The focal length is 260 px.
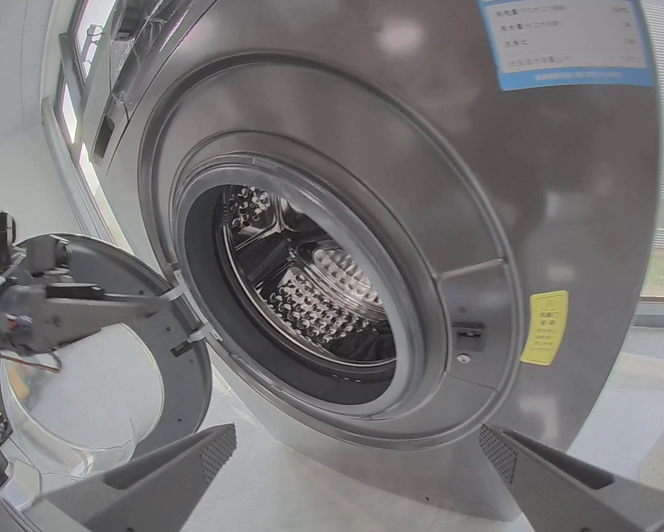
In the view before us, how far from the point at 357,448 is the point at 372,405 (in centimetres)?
13.9

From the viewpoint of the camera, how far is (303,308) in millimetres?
586

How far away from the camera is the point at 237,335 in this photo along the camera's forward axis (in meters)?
0.383

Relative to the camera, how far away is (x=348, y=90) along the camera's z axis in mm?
119

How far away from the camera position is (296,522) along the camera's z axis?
404 millimetres

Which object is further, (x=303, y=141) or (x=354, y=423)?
(x=354, y=423)

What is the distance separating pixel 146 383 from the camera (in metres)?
0.349

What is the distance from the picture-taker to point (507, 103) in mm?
84

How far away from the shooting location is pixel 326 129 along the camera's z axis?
14.0cm

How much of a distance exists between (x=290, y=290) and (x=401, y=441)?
410mm

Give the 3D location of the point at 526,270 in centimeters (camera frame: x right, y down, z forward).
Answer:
(9.7, 0.0, 11.1)

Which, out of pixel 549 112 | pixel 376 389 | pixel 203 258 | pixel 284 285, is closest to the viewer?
pixel 549 112

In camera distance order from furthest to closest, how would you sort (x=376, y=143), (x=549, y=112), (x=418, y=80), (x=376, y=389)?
(x=376, y=389) > (x=376, y=143) > (x=418, y=80) > (x=549, y=112)

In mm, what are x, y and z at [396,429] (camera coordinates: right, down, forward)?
(74, 189, 264)

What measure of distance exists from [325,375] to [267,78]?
0.369 meters

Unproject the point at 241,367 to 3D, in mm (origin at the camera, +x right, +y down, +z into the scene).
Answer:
(-163, 176, 433)

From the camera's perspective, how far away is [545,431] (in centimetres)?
14.6

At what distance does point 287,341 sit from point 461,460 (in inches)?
12.15

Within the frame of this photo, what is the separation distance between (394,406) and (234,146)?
275 mm

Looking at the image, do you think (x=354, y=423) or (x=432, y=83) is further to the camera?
(x=354, y=423)

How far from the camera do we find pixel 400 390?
21.9cm

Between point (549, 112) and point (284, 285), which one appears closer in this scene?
point (549, 112)

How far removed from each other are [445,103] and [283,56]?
0.090 meters
